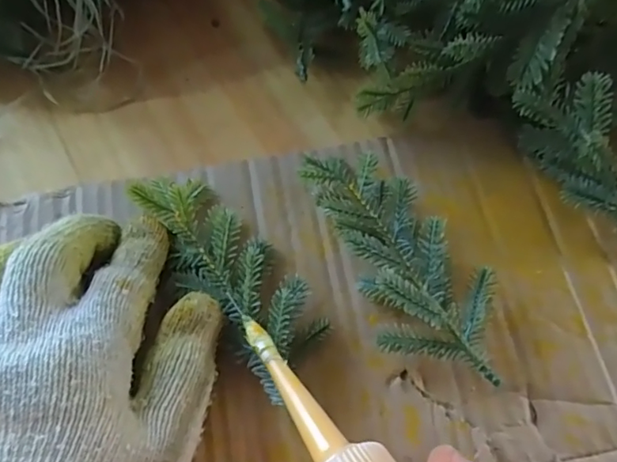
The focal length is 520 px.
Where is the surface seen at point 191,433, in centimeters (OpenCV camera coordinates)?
(-4.6, 7.9, 20.1)

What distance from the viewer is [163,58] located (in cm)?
30.6

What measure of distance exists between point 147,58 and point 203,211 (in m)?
0.11

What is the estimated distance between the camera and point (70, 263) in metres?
0.21

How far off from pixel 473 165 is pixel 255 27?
6.12 inches

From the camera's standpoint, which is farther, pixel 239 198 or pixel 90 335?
pixel 239 198

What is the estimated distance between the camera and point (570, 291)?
0.24 m

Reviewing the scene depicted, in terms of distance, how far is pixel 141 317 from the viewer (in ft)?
0.69

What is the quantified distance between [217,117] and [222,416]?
162 mm

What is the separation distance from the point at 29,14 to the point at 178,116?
10.0 cm

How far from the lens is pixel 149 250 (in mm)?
233

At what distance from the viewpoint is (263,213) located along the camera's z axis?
0.26 meters

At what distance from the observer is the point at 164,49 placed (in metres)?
0.31

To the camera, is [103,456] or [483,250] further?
[483,250]

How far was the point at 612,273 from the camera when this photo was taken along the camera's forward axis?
9.82 inches

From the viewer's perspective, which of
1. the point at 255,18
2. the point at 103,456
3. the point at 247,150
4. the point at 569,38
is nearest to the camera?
the point at 103,456

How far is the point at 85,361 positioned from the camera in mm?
183

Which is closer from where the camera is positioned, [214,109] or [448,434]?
[448,434]

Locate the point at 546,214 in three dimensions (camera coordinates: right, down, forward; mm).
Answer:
(121, -8, 261)

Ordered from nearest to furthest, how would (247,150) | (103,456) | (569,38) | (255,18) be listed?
(103,456), (569,38), (247,150), (255,18)

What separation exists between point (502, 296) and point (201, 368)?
0.14 meters

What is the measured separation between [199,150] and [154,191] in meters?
0.04

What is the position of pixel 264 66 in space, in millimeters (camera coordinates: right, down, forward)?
(-26, -98, 308)
